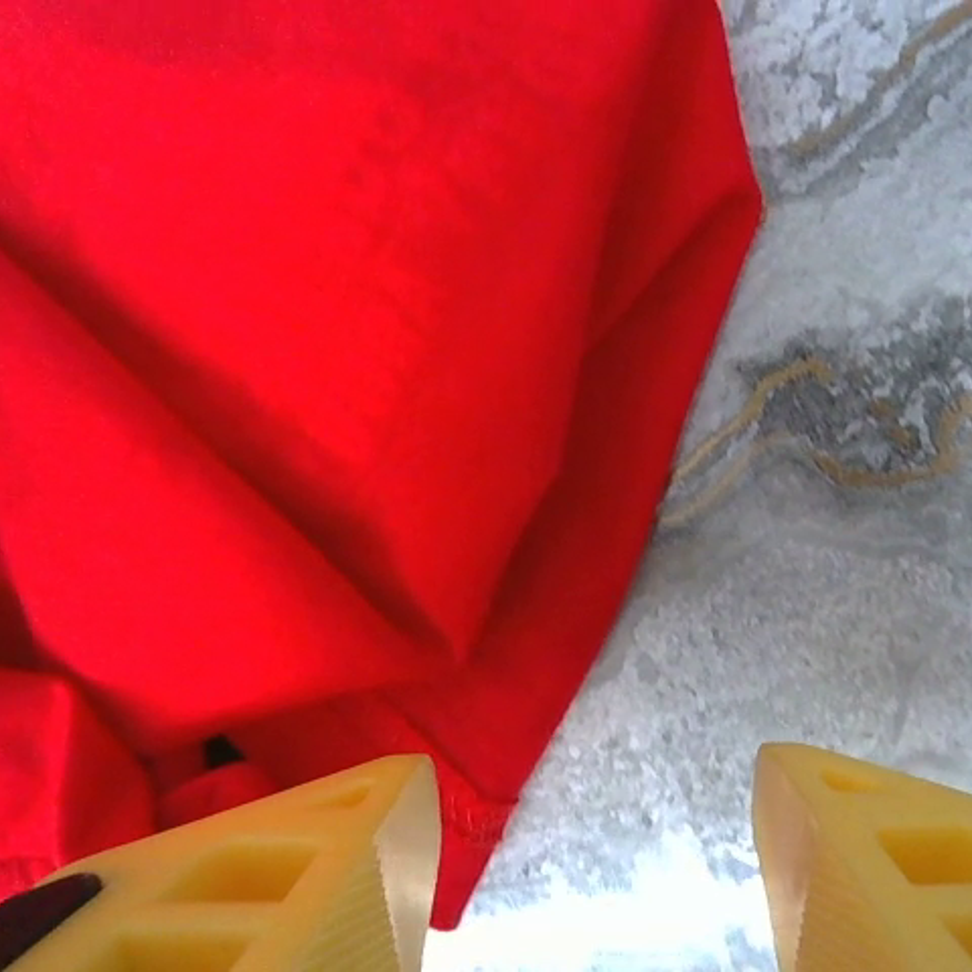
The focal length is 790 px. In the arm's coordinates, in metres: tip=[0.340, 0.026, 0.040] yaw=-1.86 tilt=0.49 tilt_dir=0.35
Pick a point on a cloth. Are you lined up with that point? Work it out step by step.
Cloth: at (333, 294)
Going straight down, the gripper lands at: (646, 713)
Gap right in the picture ≈ -0.044 m
Gap up in the picture ≈ 0.063 m
Picture right, in the arm's axes = (cos(yaw), sin(yaw)) = (cos(-1.86), sin(-1.86)) = (-0.285, -0.958)
Picture up, in the arm's axes = (-sin(yaw), cos(yaw)) = (0.958, -0.285)
Move = gap right × picture right + gap up × picture up = -0.044 × (-0.285, -0.958) + 0.063 × (0.958, -0.285) = (0.073, 0.024) m
Target = tip + move = (0.340, 0.026) + (0.073, 0.024) = (0.413, 0.050) m
Length of the move = √(0.073² + 0.024²) = 0.077 m
Lined up (within 0.02 m)? 0.077 ≥ 0.02, so no
